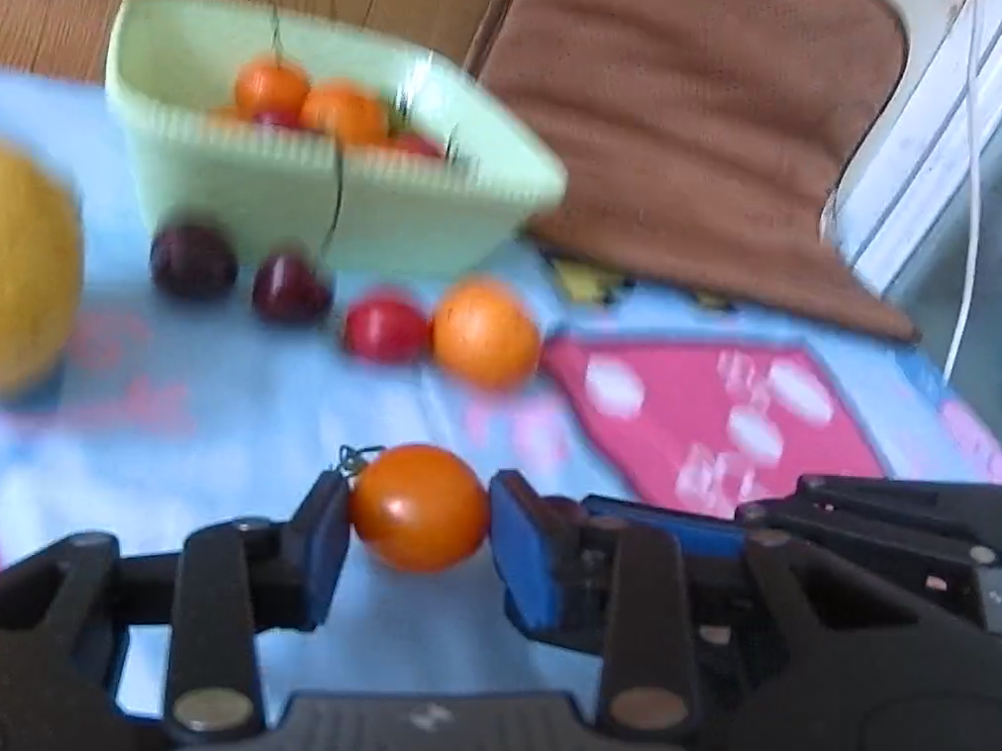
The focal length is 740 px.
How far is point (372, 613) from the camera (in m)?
0.162
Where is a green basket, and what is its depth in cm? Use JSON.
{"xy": [322, 198], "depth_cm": 23.0}
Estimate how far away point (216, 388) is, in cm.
19.9
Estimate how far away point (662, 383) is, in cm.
29.2
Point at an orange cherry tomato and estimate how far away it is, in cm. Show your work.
Location: (420, 509)
Opposite edges: (419, 444), (419, 573)
Size in pixels = 573 - 444 = 129 px
Actual size ≈ 2.8 cm
Depth = focal length · actual size / size in pixels = 740 · 2.8 / 129 = 16.1 cm
